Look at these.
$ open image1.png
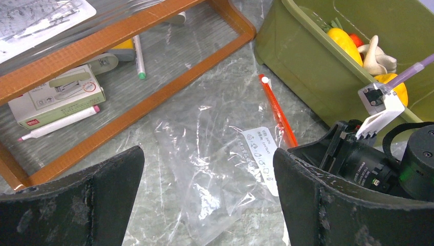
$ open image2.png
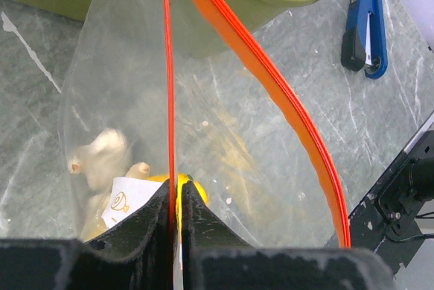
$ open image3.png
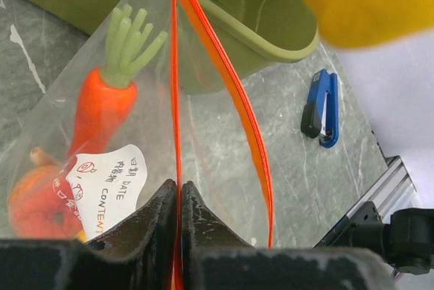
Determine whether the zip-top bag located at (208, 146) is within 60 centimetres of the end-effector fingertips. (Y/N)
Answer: Y.
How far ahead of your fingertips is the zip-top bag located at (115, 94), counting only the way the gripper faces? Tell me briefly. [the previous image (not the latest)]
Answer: 18.0 centimetres ahead.
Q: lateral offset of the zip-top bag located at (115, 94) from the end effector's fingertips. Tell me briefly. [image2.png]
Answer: It's 7.7 centimetres to the left.
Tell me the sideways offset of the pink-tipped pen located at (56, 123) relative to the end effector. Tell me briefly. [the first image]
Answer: Probably 23.1 centimetres to the left.
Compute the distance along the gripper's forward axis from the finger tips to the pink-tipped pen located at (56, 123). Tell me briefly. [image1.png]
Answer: The pink-tipped pen located at (56, 123): 12.1 centimetres.
